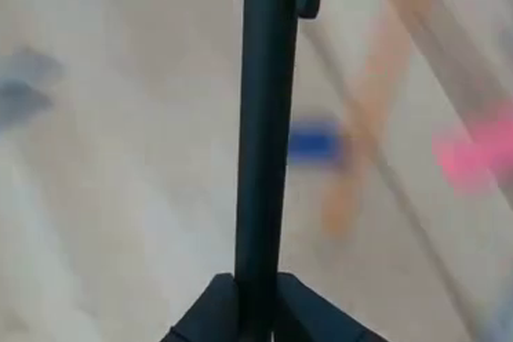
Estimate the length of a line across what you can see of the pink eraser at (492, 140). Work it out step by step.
Physical span ≈ 3.0 cm
Edges: (484, 121), (507, 176)
Span in pixels = √((507 - 484)² + (176 - 121)²) = 60 px
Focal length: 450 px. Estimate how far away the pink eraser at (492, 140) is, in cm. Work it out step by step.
Distance = focal length × physical span / span in pixels = 450 × 3.0 / 60 = 22.5 cm
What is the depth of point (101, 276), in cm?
27.0
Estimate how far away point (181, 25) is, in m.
0.264
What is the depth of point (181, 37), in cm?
26.4
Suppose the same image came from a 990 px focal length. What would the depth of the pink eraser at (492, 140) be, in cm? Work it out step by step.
Distance = focal length × physical span / span in pixels = 990 × 3.0 / 60 = 49.5 cm
